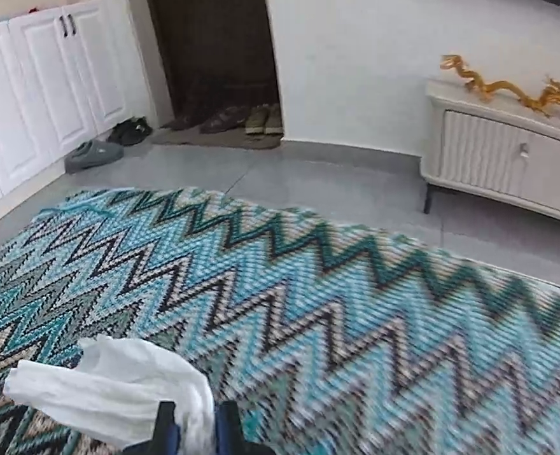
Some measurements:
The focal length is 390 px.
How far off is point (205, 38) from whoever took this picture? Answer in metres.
roughly 2.128m

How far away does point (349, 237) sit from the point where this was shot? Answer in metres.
roughly 0.320m

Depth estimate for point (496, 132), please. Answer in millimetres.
roughly 1044mm

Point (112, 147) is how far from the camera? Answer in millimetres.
roughly 1935mm

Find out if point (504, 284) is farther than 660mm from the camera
no

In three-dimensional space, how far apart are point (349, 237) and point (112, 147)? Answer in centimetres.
roughly 191.5cm

